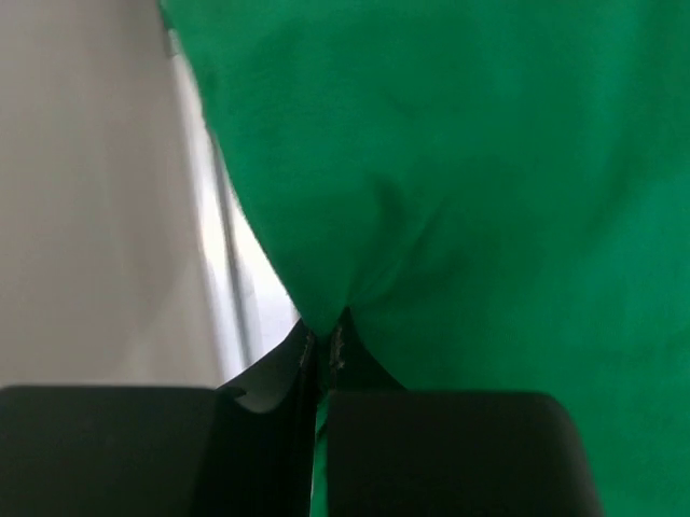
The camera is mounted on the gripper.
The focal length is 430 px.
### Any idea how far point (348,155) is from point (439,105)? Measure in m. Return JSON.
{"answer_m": 0.034}

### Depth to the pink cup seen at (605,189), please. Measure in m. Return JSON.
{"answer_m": null}

